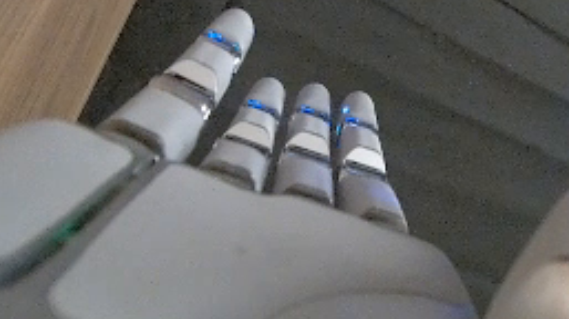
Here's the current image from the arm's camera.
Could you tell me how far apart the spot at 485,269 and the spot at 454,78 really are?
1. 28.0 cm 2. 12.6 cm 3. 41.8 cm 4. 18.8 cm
1. 28.0 cm
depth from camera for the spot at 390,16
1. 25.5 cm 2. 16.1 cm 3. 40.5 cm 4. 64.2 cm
4. 64.2 cm
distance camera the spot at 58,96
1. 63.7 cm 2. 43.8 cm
2. 43.8 cm
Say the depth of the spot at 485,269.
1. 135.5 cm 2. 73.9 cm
2. 73.9 cm
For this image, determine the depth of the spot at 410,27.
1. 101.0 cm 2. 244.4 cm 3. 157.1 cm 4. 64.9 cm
4. 64.9 cm
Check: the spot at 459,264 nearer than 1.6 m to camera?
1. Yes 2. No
1. Yes
